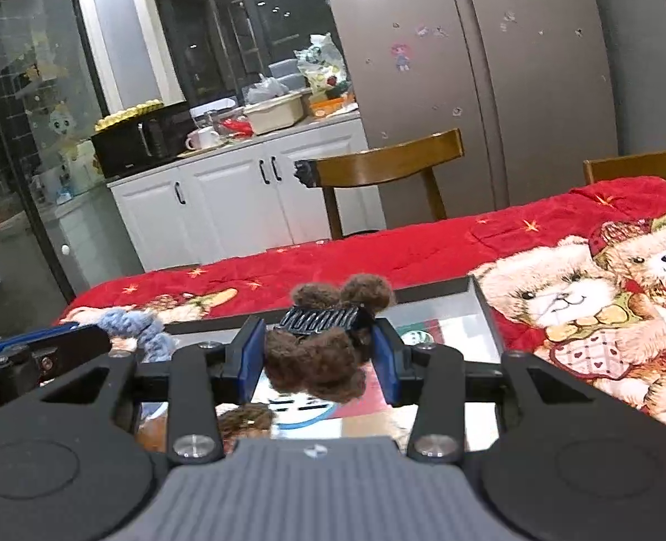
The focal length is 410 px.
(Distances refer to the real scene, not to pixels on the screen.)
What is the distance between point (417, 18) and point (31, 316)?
1.950m

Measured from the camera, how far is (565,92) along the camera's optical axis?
3.718 ft

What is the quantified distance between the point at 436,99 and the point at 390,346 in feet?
4.206

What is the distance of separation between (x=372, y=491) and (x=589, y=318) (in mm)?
320

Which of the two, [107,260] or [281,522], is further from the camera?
[107,260]

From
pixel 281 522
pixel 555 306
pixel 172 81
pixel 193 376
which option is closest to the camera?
pixel 281 522

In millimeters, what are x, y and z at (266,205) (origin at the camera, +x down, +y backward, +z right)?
(-293, -1841, -301)

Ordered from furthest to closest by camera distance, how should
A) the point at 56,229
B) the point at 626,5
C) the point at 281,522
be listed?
the point at 56,229 → the point at 626,5 → the point at 281,522

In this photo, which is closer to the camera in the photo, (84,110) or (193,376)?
(193,376)

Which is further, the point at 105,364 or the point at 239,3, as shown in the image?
the point at 239,3

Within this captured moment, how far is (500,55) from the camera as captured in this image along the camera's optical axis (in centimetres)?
111.4

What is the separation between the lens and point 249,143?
172.4 centimetres

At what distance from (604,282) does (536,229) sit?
0.133 metres

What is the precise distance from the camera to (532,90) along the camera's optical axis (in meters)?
1.151

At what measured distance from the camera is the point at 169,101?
2.028 metres

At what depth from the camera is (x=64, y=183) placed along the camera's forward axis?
5.786 ft

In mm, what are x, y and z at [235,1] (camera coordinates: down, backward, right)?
(-1436, -1844, -521)

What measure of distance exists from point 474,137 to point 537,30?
1.433 feet

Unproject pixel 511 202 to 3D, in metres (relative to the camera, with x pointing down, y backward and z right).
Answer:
(-0.225, -1.342, 0.625)

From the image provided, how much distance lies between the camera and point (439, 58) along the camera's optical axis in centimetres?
115.2

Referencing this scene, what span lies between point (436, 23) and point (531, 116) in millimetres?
438

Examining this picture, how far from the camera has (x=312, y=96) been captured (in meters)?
1.814

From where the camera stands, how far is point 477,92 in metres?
1.189
